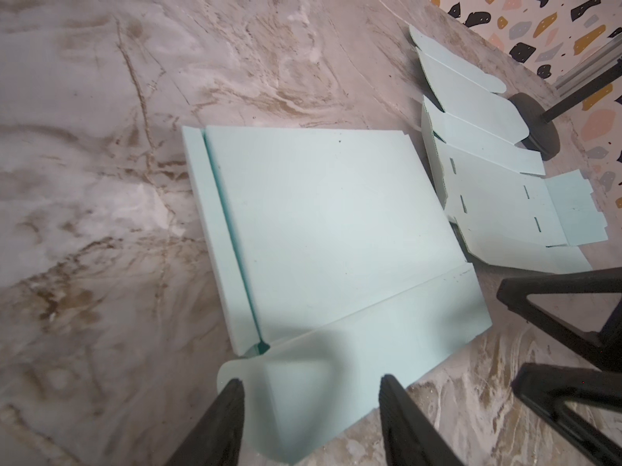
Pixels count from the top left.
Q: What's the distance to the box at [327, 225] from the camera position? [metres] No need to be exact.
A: Roughly 0.14 metres from the viewpoint.
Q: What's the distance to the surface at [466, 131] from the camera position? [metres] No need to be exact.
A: Roughly 0.33 metres from the viewpoint.
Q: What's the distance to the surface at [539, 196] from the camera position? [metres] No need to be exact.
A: Roughly 0.36 metres from the viewpoint.
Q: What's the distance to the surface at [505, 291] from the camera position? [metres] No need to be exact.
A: Roughly 0.17 metres from the viewpoint.
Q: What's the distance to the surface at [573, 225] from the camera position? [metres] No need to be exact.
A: Roughly 0.34 metres from the viewpoint.
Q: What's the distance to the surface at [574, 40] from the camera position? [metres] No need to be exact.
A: Roughly 0.56 metres from the viewpoint.
